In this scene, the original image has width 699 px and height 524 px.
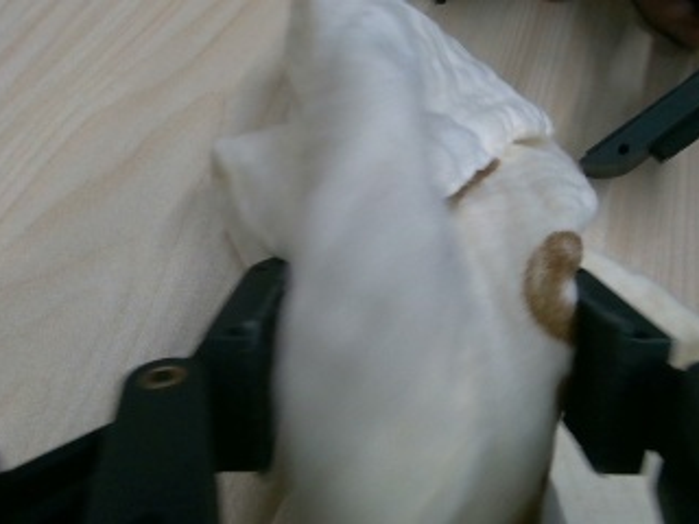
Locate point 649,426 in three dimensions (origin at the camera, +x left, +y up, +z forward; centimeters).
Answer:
(-4.6, -2.5, 7.0)

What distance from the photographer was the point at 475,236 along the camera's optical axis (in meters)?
0.08

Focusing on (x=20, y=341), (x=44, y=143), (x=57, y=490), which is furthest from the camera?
(x=44, y=143)

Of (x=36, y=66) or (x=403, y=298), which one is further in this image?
(x=36, y=66)

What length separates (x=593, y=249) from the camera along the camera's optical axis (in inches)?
5.71

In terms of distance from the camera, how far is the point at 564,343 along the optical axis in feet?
0.26

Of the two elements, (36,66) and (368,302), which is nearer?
(368,302)

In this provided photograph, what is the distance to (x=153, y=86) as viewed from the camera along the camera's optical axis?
15.1cm

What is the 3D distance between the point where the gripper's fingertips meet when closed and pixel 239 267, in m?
0.05

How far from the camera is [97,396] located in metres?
0.11

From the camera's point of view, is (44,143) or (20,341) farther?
(44,143)

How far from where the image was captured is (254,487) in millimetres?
93

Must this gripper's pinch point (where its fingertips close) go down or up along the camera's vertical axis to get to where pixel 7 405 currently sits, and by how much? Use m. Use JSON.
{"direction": "down", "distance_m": 0.025}

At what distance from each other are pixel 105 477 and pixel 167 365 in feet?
0.07

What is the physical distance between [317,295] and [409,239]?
0.054ft

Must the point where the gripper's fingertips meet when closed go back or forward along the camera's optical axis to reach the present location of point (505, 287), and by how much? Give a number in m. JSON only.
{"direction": "back", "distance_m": 0.033}

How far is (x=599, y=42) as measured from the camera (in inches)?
7.39

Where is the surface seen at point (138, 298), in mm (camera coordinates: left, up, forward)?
(54, -9, 123)

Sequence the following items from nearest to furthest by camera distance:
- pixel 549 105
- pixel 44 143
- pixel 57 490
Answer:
1. pixel 57 490
2. pixel 44 143
3. pixel 549 105

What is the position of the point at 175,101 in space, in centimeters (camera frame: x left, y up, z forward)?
(5.4, 5.0, 15.0)

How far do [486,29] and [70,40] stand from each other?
0.15 metres

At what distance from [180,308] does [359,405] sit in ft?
0.23

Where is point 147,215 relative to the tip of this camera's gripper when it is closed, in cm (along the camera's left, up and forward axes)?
(7.0, 2.0, 2.0)

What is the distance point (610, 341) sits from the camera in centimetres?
7.1

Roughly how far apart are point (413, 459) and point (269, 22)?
0.16 metres

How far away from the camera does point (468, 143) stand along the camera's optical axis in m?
0.09

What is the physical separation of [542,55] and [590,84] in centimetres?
2.1
